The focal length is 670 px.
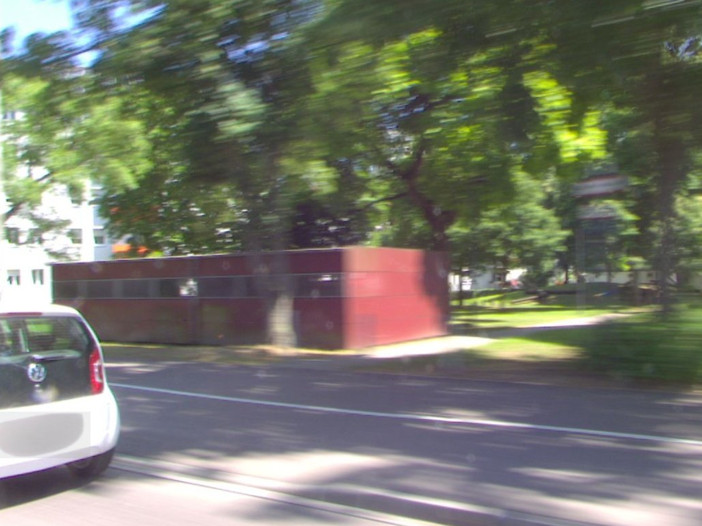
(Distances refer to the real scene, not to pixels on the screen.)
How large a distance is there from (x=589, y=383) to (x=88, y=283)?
51.6 ft

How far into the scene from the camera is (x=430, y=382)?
9342 mm

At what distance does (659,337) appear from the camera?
28.3ft

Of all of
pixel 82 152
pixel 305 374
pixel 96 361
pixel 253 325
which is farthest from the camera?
pixel 82 152

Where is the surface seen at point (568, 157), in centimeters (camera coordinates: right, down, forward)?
(726, -337, 2221)

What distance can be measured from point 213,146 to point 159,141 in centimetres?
210

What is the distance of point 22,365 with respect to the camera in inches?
180

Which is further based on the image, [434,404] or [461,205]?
[461,205]

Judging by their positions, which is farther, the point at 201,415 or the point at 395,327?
the point at 395,327

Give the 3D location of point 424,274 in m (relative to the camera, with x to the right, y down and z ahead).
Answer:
(1.97, 0.30, 17.84)

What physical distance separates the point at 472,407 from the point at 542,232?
1185 inches

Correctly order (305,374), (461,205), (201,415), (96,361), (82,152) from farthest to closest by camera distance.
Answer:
(461,205), (82,152), (305,374), (201,415), (96,361)

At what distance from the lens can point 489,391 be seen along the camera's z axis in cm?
861

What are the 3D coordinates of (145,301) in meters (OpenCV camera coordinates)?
(-5.60, 1.03, 18.68)

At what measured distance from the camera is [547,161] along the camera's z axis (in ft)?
74.8

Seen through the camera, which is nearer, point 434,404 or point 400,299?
point 434,404

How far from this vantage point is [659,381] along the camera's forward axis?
8315mm

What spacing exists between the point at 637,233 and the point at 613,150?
5286mm

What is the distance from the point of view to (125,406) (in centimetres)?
508

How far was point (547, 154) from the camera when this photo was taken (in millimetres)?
23223

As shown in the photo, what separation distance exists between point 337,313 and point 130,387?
9.97 m

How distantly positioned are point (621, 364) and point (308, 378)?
4516 millimetres

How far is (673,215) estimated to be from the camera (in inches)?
354
